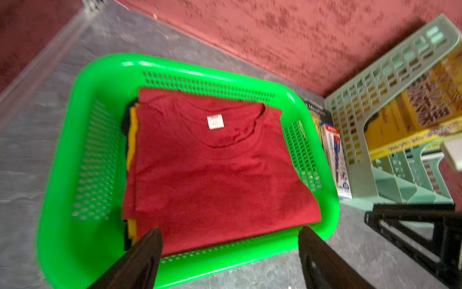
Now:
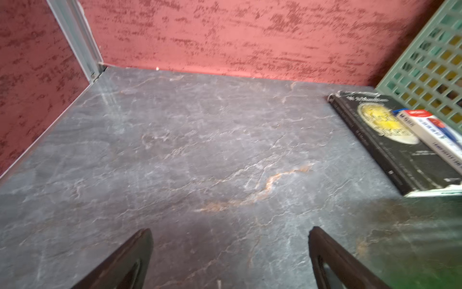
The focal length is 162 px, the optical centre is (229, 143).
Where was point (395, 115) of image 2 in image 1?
[320, 125]
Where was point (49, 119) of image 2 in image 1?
[49, 39]
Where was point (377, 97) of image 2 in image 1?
[320, 109]
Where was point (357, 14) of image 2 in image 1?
[330, 39]
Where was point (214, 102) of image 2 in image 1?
hidden
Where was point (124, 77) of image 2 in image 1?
[124, 19]
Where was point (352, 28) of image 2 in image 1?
[324, 48]
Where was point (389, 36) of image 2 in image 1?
[347, 65]
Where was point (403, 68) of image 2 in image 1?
[343, 93]
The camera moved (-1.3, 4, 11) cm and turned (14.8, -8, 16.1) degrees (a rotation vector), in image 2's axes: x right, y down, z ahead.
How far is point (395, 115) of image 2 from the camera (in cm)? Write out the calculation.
Match in image 1: (320, 125)
Lens distortion: small
With the camera's turn undone = (320, 125) rotated by (-14.8, 8, -16.1) degrees = (347, 137)
Shift in x = 347 - 395 = -48 px
Pixels from centre = 347 - 229 = 118 px
Depth = (focal length × move right - pixels from centre × move ahead) / shift = (162 × (-1.3) - 118 × 11) / (-48) = (-210.6 - 1298) / (-48) = -1508.6 / (-48) = 31.4 cm
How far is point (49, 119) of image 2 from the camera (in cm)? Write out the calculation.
Match in image 1: (49, 39)
Lens distortion: small, but non-square pixels can throw off triangulation
Depth by eye ≈ 30.0 cm
